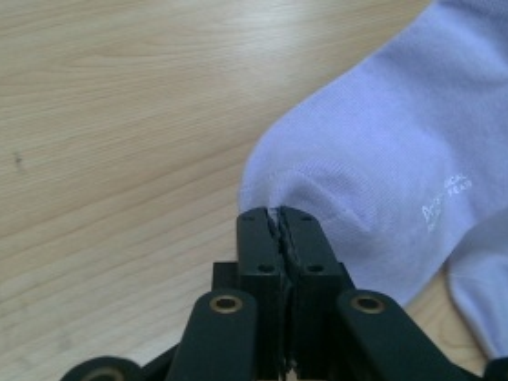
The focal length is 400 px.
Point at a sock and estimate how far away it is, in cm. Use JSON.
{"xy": [470, 119], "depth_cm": 16.4}
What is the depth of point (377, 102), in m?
0.163
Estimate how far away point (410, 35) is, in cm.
15.9
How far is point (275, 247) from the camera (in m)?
0.090
